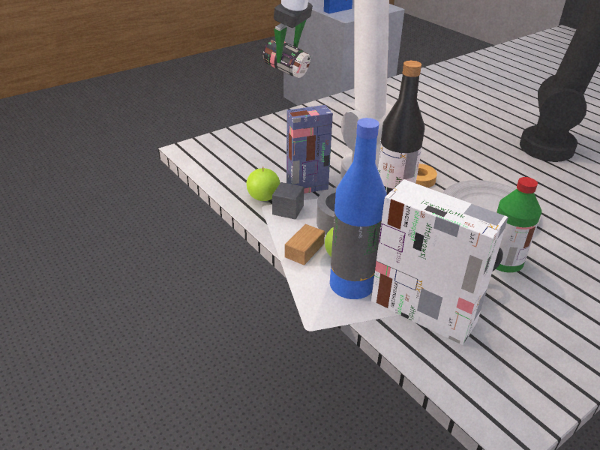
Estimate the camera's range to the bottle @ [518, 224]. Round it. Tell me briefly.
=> About 37 in.
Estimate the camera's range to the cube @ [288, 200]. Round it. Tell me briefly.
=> About 43 in.
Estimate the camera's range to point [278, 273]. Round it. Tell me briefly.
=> About 87 in.
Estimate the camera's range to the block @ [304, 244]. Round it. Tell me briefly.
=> About 40 in.
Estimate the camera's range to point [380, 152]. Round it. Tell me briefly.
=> About 42 in.
